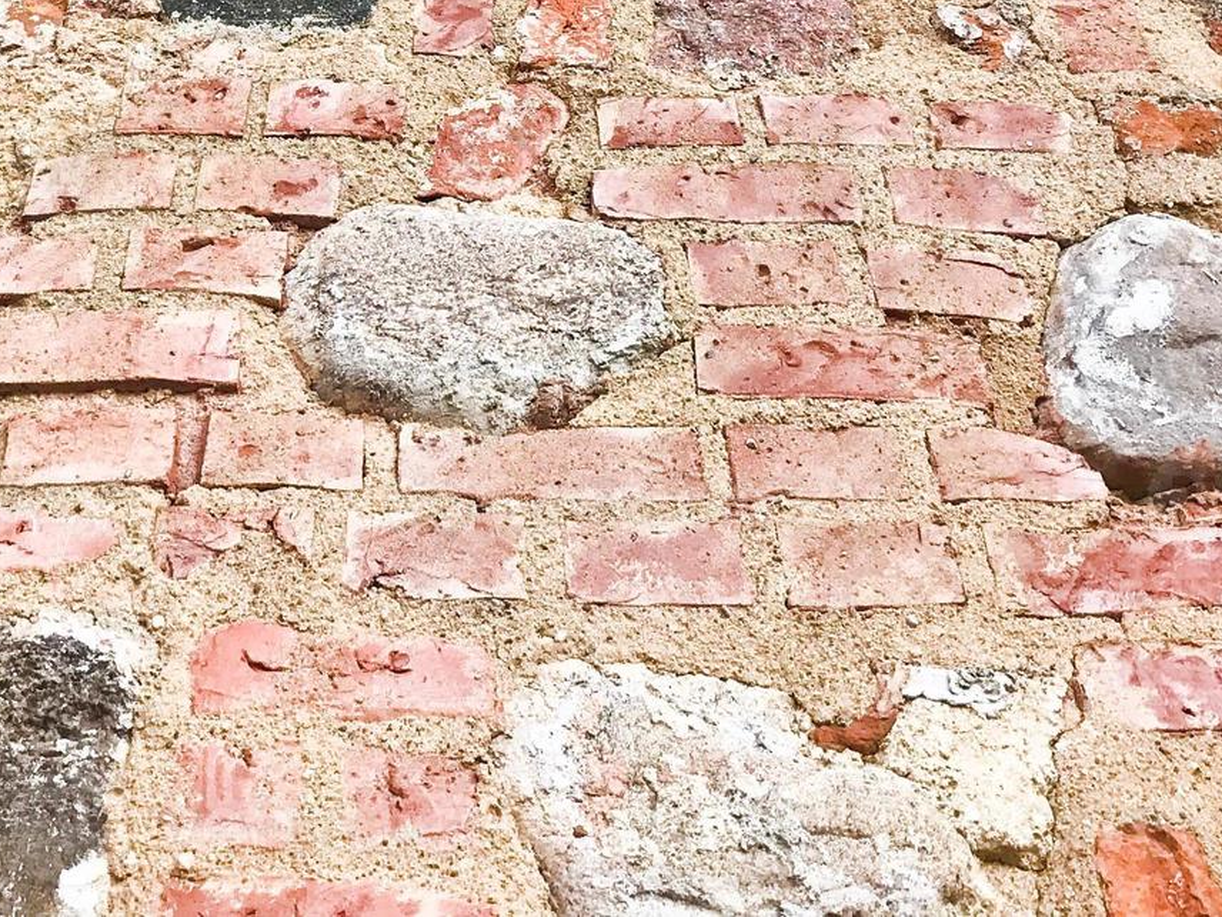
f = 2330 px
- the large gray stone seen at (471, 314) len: 1.2 ft
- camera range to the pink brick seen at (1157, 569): 6.9 ft
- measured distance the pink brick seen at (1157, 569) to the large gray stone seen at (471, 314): 2.2 ft
